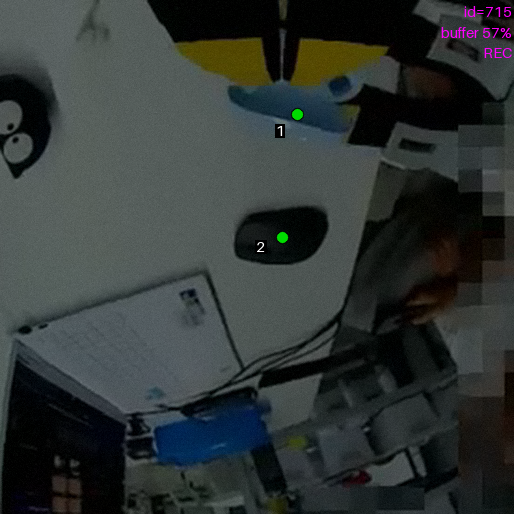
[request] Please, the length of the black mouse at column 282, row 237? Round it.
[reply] 9 cm
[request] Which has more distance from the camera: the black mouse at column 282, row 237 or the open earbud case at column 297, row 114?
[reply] the black mouse
